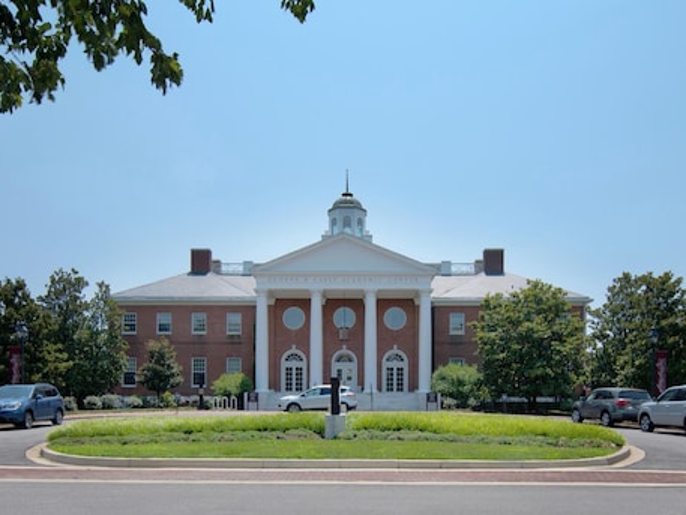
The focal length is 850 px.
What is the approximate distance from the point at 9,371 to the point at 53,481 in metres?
27.8

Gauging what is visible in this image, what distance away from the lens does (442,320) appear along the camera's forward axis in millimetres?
59758

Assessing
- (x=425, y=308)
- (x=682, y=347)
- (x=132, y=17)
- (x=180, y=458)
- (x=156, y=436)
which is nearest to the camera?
(x=132, y=17)

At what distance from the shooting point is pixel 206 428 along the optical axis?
21201 millimetres

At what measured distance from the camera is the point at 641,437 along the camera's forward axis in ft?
80.6

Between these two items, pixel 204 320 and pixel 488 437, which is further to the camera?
pixel 204 320

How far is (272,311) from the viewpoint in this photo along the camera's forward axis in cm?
5877

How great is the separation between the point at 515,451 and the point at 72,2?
540 inches

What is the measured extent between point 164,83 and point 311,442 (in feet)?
44.0

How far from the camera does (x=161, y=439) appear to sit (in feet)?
63.0

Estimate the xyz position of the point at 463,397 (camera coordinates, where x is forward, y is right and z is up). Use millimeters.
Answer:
(50289, 7035, -8189)

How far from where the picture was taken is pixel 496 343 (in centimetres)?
4588

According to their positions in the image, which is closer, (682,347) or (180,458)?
(180,458)

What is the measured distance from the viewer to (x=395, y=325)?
58.9m

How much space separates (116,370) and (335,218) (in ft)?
77.8

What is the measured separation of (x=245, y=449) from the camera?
16.9 meters

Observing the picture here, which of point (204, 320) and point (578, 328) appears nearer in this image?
point (578, 328)

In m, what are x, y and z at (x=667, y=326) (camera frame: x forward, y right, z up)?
(41.44, 15.56, -3.32)

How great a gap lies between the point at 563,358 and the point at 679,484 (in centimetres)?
3117

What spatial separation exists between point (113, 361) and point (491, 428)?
3200 cm

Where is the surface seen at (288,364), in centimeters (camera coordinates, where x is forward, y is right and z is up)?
(5836, -370, -729)

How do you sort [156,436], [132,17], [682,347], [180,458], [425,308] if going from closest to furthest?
[132,17] < [180,458] < [156,436] < [682,347] < [425,308]

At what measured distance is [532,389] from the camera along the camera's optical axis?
44.6m
